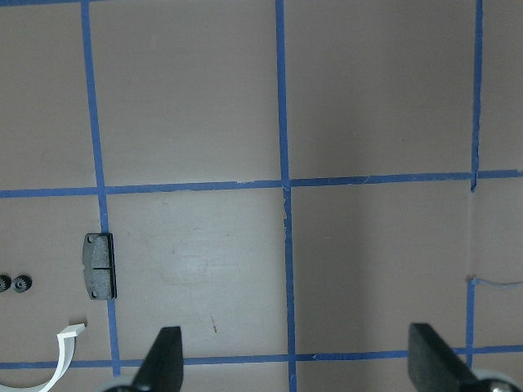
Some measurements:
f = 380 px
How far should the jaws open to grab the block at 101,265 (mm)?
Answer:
43 millimetres wide.
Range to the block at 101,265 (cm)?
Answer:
Estimated at 50.3 centimetres.
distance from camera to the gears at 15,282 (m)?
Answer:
About 0.506 metres from the camera.
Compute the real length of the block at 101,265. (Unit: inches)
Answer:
My estimate is 3.6 inches.
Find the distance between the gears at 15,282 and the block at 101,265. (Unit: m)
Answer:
The distance is about 0.119 metres.
